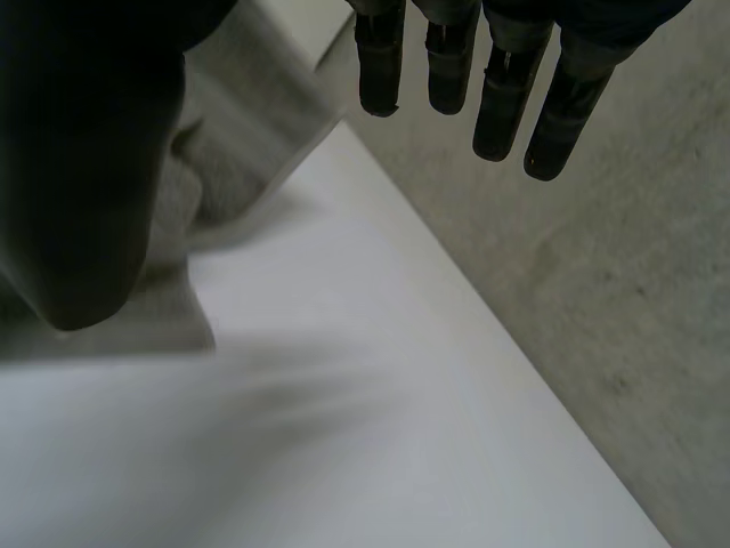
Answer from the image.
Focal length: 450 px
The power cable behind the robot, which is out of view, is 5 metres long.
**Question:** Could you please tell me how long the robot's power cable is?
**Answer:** 5 metres

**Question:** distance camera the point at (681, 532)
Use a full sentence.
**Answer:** In this image, the depth of the point at (681, 532) is roughly 519 mm.

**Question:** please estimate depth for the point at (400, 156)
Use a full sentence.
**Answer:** From where the picture was taken, the point at (400, 156) is about 789 mm away.

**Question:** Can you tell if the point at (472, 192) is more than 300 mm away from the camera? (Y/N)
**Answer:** Y

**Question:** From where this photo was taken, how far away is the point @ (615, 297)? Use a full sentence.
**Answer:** The distance from the camera to the point @ (615, 297) comes out to 572 mm.

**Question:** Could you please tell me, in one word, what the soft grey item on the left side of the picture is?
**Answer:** Cloth

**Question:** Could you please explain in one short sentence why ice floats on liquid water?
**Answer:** Ice floats because it is less dense than liquid water.

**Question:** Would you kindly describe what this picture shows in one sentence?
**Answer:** A dark robotic hand reaches in from the top over a smooth white surface with a grey cloth on it, beside a mottled grey area on the right.

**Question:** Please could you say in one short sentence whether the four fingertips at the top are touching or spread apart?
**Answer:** The fingertips are spread apart.

